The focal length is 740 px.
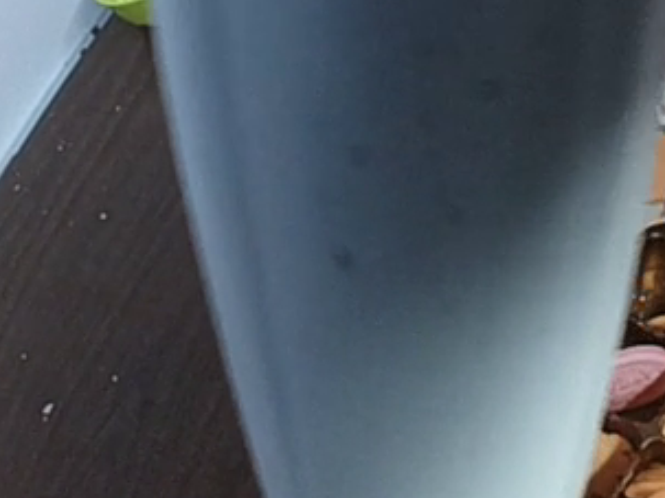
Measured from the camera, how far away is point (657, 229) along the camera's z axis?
0.31m

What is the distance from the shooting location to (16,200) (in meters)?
0.55

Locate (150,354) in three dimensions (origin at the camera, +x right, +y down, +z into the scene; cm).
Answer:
(-11.1, 6.4, 43.7)

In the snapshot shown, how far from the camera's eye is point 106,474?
1.346ft

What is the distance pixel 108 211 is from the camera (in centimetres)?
50.4

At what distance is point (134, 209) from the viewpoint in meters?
0.49

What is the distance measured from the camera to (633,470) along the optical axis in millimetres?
278

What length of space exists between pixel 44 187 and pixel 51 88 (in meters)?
0.11

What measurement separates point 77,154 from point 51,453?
228 millimetres

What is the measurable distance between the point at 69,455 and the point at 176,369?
0.296 feet

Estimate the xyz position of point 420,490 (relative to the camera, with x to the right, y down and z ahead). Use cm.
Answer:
(0.7, 2.2, 6.3)

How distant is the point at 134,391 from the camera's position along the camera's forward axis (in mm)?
429

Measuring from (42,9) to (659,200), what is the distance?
1.694 feet

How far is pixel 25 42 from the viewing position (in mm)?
585

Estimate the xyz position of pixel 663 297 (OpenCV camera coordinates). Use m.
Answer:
(0.147, 0.023, 0.306)

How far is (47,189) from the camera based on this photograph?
21.25 inches
